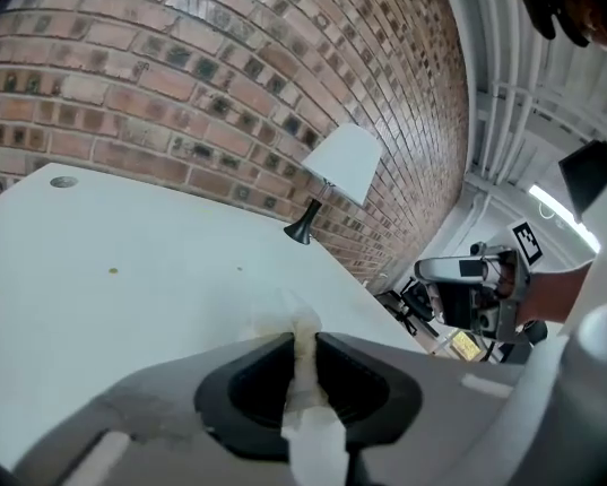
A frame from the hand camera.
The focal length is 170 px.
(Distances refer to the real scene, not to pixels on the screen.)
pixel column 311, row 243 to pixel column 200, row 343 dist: 0.471 m.
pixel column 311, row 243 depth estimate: 0.578 m.
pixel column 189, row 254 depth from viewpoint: 0.223 m.
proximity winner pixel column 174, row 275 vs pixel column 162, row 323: Pixel column 162, row 323.
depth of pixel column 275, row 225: 0.534 m.
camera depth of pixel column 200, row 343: 0.134 m.
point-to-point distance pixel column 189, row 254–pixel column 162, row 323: 0.120 m.
